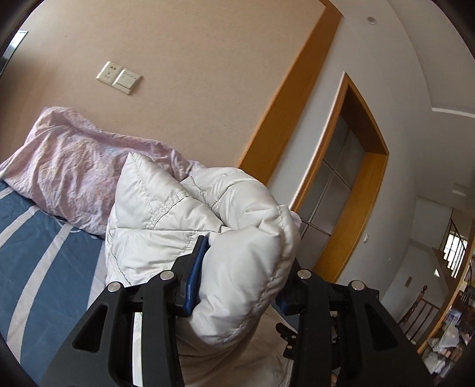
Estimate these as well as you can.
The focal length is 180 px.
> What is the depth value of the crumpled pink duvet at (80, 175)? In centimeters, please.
36 cm.
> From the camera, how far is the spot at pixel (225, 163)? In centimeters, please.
72 cm.
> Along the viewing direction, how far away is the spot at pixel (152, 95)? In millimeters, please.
543 mm.
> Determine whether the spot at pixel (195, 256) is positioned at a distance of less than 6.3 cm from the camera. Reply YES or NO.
NO.
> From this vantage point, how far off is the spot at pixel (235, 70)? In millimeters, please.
632 mm.
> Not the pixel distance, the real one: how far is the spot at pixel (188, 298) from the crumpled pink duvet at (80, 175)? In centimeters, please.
51 cm.
